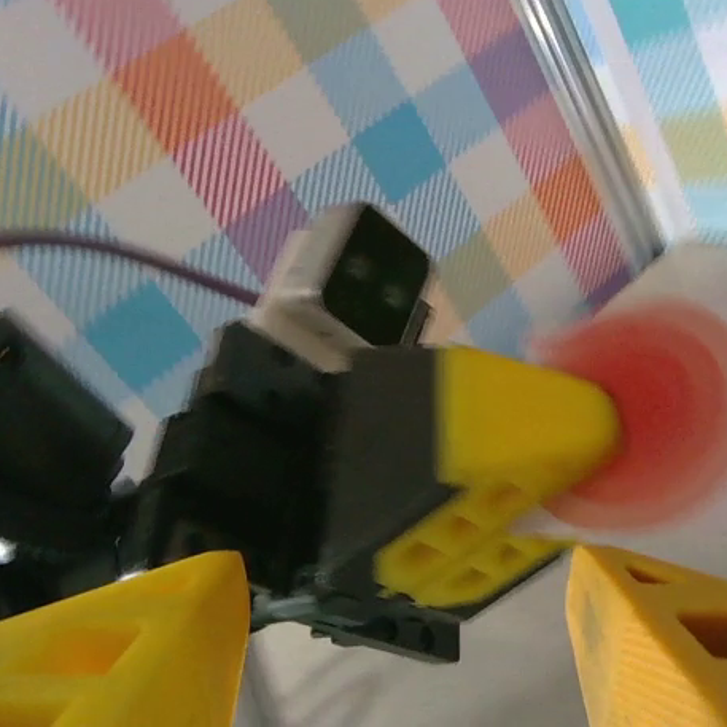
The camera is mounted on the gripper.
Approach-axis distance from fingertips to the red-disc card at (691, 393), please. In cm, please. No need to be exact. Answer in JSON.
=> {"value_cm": 4}
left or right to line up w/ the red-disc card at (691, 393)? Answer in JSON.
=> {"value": "right"}
